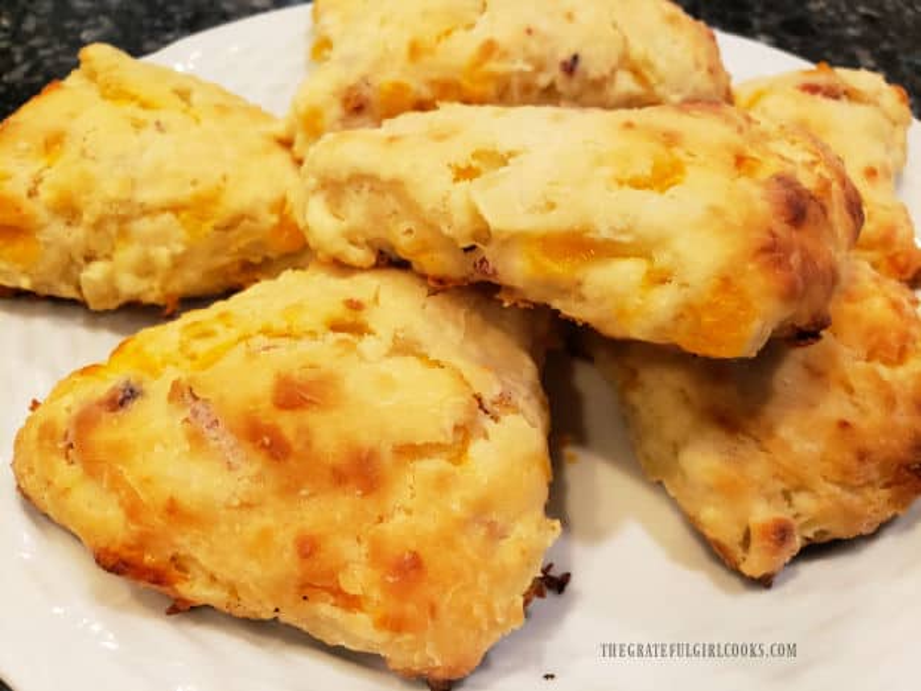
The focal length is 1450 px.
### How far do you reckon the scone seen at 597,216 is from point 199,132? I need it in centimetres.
10.0

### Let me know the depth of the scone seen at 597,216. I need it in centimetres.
24.3

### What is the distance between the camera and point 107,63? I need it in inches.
12.5

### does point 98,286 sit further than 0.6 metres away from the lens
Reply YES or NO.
NO.

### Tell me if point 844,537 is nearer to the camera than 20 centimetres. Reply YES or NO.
NO.

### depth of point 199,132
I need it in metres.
0.303

